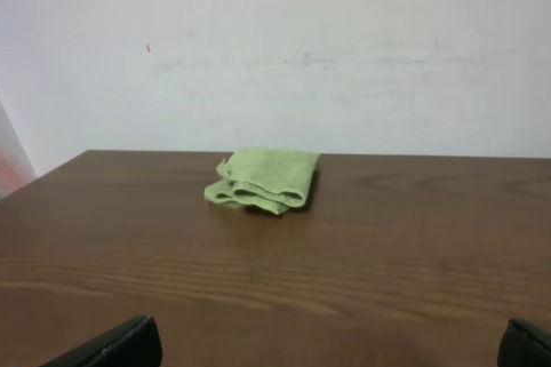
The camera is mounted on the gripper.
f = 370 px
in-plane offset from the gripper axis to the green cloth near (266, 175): Left by 0.077 m, then down by 0.103 m
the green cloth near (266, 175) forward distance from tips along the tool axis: 0.379 m
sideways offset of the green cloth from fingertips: Left by 0.077 m
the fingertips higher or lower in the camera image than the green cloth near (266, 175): Lower
